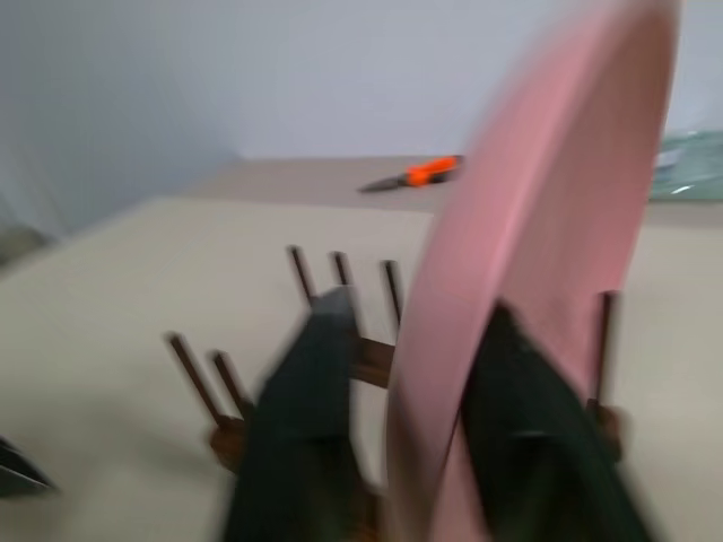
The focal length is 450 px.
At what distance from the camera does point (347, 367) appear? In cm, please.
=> 6.5cm
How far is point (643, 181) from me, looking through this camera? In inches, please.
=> 7.3in
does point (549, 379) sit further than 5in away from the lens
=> no
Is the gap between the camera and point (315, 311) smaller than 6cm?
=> no
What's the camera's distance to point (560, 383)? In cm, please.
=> 6.3cm
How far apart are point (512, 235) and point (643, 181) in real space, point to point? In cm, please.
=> 15.9cm
